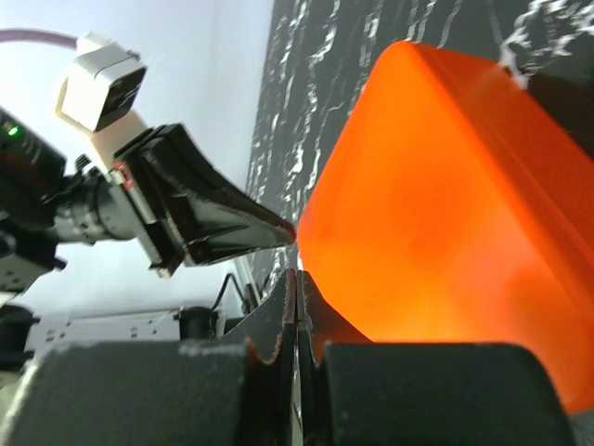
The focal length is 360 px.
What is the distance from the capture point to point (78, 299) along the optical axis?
0.875 meters

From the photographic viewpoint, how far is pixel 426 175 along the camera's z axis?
0.165 m

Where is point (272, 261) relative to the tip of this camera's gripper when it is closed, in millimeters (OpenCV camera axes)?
(-44, 37, 441)

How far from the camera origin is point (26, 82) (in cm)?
59.1

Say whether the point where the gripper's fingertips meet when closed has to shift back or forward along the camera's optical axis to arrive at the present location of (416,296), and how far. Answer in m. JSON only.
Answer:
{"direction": "forward", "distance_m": 0.022}

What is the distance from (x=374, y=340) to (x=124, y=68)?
0.723 feet

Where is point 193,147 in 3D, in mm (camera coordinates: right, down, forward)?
(-80, -59, 270)

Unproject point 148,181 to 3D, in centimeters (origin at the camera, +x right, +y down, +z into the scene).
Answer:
(-10.3, -3.1, 24.5)

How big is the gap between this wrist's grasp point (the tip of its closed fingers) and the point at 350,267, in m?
0.086

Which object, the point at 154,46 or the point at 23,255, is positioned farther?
the point at 154,46

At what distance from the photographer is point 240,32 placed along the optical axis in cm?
64.3

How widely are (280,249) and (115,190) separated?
1.091 ft

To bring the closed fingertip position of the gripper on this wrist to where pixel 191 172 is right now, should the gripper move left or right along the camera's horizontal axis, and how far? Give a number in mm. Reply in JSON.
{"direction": "left", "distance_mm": 77}

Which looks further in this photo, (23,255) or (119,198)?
(23,255)

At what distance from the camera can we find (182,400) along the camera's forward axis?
0.031 meters

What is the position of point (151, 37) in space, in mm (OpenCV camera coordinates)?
(-251, -319, 607)

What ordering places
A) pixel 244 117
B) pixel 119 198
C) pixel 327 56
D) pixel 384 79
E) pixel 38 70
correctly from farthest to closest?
pixel 244 117 > pixel 38 70 > pixel 327 56 > pixel 119 198 > pixel 384 79

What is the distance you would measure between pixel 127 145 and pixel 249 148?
49.9 centimetres

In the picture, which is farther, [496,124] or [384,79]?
[384,79]

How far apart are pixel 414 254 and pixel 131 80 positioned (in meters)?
0.202

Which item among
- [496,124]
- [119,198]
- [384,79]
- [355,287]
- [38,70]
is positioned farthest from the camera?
[38,70]

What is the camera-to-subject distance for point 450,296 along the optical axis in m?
0.151

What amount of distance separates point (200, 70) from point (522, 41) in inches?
23.14

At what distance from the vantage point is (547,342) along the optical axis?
0.113 metres

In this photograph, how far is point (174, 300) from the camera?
0.964 meters

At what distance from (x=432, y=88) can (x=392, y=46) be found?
0.045 metres

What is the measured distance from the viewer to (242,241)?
28.0cm
